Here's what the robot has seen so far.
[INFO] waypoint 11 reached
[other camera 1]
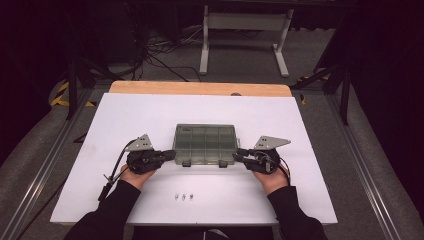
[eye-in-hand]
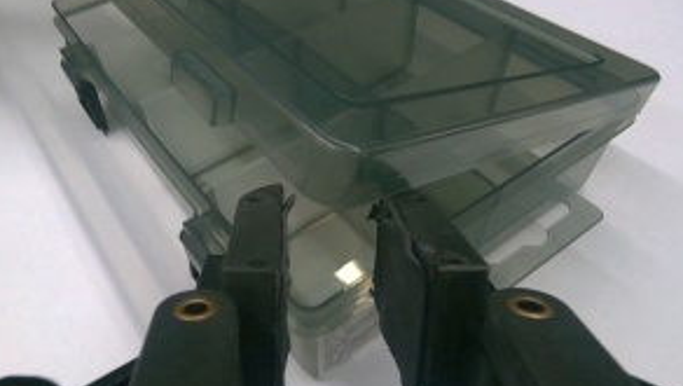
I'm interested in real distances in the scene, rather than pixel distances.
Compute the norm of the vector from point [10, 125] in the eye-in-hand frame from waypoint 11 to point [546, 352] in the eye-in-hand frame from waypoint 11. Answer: 24.1 cm.
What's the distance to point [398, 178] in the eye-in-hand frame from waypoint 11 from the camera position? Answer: 9.4 cm.
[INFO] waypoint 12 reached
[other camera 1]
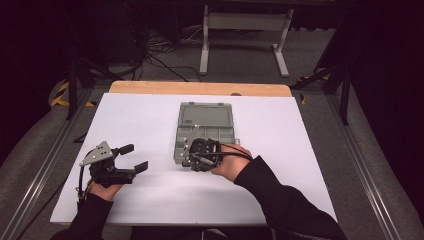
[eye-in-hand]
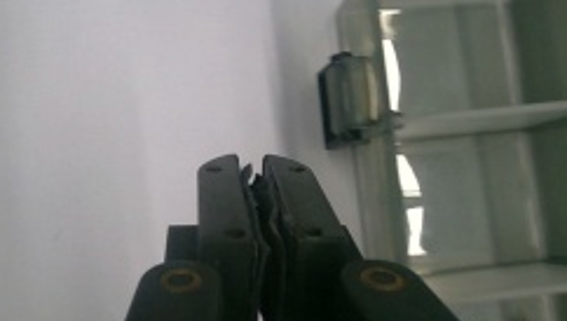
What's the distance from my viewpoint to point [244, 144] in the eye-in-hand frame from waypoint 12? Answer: 17.7 cm.
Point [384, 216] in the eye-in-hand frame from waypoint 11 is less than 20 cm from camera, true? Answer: Yes.
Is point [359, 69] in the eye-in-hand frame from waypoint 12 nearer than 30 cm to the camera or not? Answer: Yes.
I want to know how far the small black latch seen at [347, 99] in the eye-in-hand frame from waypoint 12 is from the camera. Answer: 15.1 cm.
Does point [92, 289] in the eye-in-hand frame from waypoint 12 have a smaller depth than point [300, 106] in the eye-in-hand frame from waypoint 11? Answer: No.
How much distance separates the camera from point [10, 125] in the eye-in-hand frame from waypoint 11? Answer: 21.9 cm.
